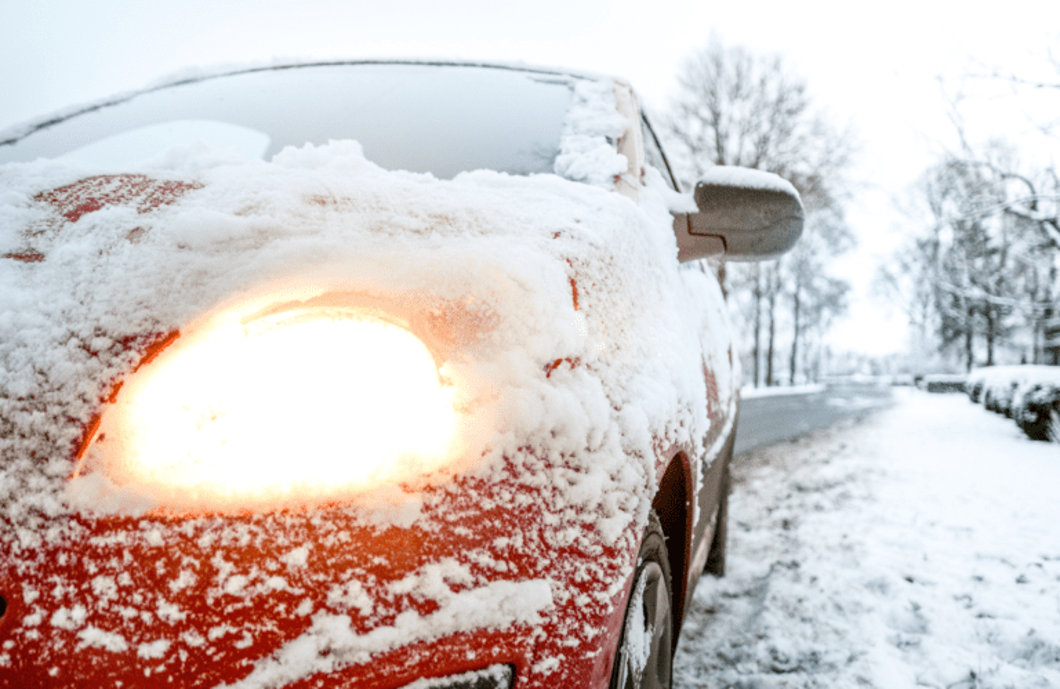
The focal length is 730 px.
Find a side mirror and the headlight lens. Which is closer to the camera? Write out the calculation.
Side mirror: pixel (740, 216), depth ~ 135.7 cm
Headlight lens: pixel (279, 414), depth ~ 73.7 cm
Comparison: 73.7 < 135.7
Answer: headlight lens
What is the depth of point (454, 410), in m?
0.755
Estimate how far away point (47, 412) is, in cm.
70.3
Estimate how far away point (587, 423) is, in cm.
81.4
